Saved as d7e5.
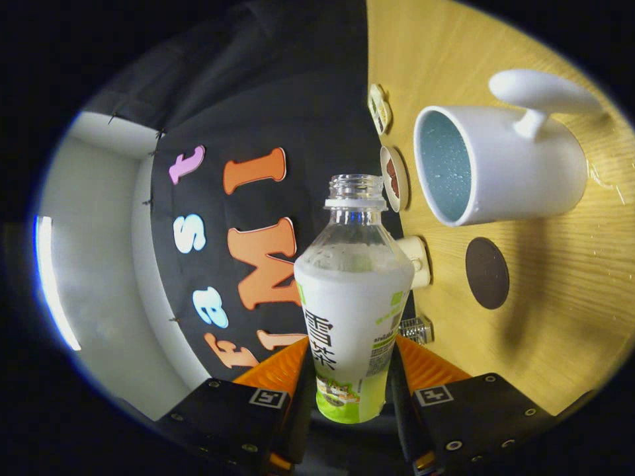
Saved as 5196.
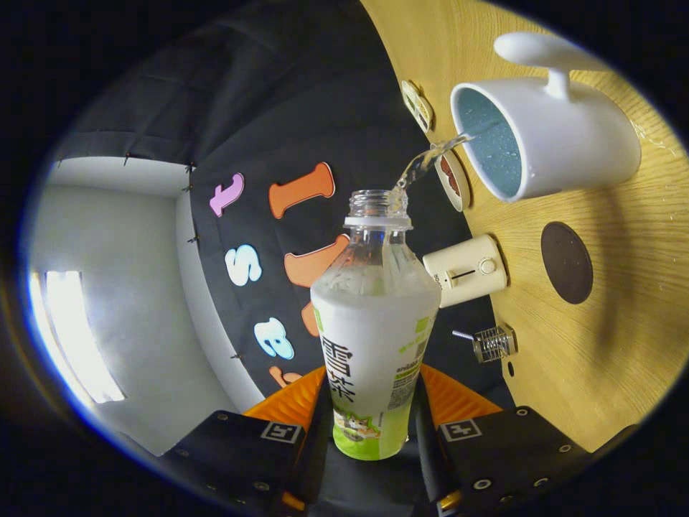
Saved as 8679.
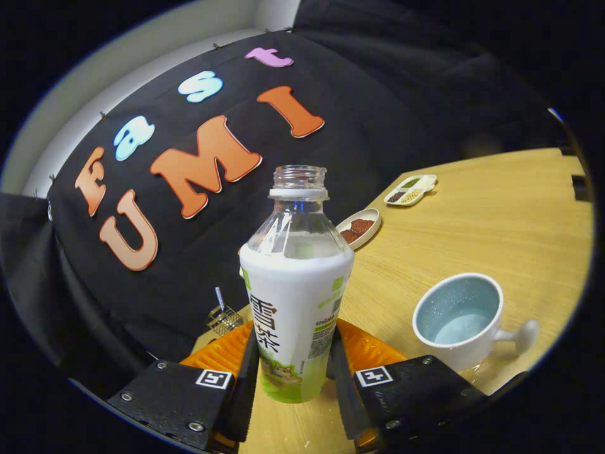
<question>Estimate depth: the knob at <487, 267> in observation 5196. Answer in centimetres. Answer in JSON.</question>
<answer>{"result_cm": 33.4}</answer>
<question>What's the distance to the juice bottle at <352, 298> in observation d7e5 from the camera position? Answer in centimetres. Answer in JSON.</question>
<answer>{"result_cm": 7.9}</answer>
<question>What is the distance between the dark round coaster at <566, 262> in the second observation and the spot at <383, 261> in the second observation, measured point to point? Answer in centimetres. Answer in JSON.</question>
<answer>{"result_cm": 19.4}</answer>
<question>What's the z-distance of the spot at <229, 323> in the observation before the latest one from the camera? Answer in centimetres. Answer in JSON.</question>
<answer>{"result_cm": 112.7}</answer>
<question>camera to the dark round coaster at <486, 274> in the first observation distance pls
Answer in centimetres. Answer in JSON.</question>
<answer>{"result_cm": 16.4}</answer>
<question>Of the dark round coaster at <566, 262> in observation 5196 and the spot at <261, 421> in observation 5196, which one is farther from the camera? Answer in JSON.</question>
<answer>{"result": "dark round coaster at <566, 262> in observation 5196"}</answer>
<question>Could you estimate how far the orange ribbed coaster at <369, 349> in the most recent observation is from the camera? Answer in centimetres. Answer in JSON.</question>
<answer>{"result_cm": 9.1}</answer>
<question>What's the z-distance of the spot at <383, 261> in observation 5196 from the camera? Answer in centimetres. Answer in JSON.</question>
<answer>{"result_cm": 9.0}</answer>
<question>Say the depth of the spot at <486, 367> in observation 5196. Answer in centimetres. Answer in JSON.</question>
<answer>{"result_cm": 60.7}</answer>
